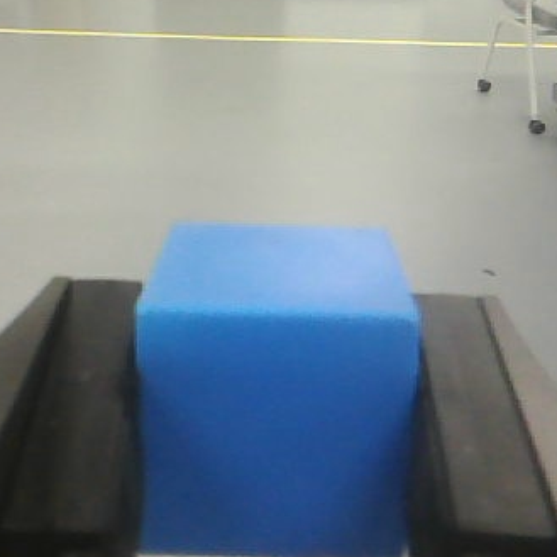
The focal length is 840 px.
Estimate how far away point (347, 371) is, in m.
0.095
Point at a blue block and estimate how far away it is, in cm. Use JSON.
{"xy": [280, 332], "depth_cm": 9.4}
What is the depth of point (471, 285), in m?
2.084
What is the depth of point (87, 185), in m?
2.560
